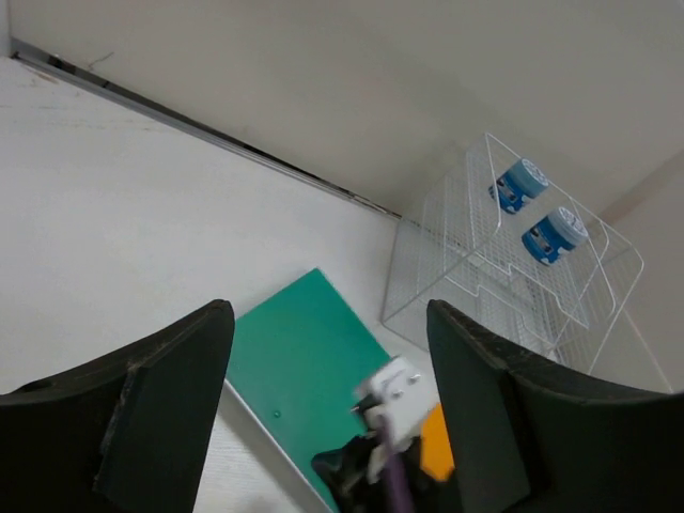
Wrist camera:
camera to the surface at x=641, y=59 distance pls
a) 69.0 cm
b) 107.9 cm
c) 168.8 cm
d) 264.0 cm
a) 69.0 cm
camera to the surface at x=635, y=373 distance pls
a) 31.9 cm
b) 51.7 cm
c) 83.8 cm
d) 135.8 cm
c) 83.8 cm
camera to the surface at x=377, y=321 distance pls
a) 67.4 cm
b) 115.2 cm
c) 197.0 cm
a) 67.4 cm
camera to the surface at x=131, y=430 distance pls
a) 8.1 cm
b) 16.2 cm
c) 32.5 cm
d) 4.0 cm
a) 8.1 cm
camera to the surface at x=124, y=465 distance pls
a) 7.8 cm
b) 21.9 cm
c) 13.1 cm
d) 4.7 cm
a) 7.8 cm
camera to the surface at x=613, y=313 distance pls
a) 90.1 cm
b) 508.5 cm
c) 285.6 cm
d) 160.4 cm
a) 90.1 cm
